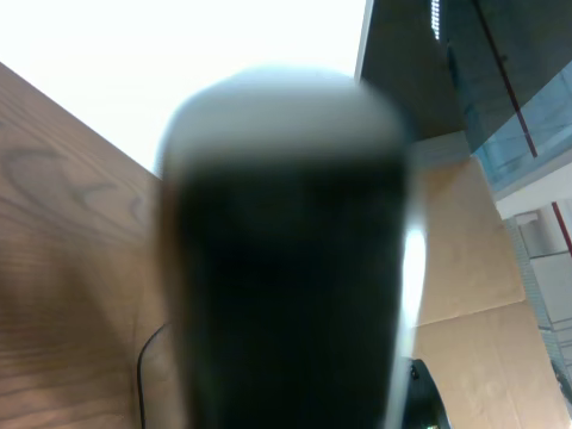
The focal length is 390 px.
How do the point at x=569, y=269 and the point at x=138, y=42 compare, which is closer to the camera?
the point at x=138, y=42
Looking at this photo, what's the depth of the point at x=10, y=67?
0.384 meters
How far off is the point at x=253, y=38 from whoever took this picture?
0.422 meters
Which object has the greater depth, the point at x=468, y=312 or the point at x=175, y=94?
the point at x=468, y=312
